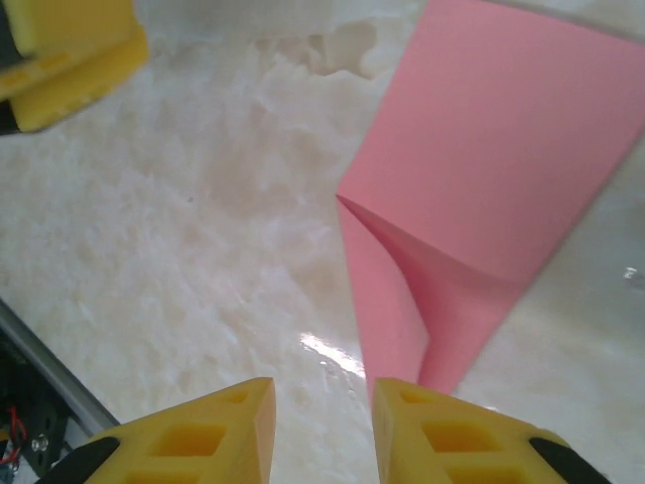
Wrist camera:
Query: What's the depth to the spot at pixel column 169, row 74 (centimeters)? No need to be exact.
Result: Maybe 26 centimeters.
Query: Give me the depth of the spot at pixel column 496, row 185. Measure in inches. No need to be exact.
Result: Maybe 6 inches.
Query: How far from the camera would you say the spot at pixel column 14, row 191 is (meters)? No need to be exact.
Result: Close to 0.37 meters.
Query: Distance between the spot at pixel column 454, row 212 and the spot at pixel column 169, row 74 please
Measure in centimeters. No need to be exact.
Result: They're about 21 centimeters apart.
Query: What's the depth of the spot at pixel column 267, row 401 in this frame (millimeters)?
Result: That's 83 millimeters.
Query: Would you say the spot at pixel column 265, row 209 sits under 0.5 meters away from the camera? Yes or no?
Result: yes
